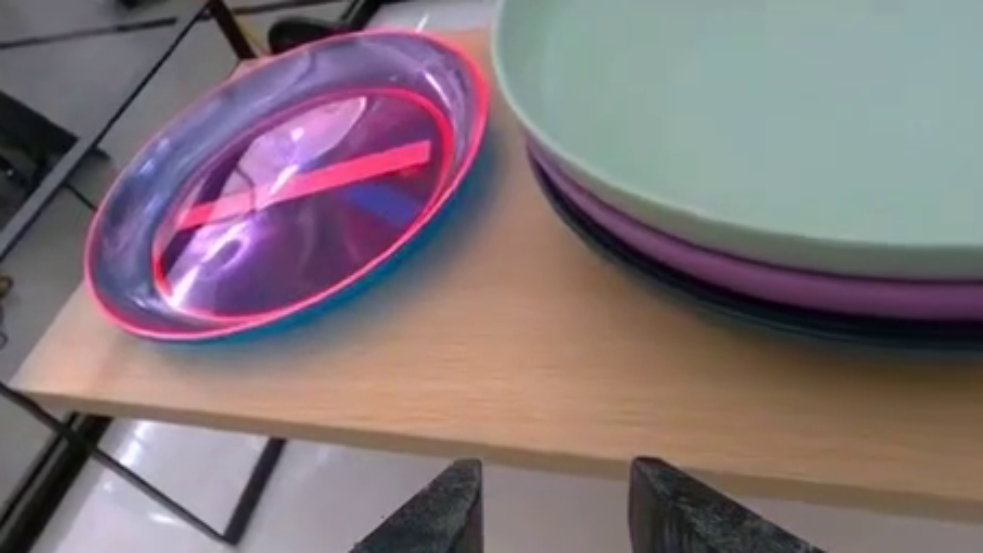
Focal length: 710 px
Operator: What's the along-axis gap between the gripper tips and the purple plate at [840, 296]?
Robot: 1.2 inches
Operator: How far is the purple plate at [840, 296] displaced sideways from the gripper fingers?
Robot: 2.1 inches to the right
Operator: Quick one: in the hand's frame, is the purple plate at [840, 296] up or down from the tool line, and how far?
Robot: 1.0 inches up
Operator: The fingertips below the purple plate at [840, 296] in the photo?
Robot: yes
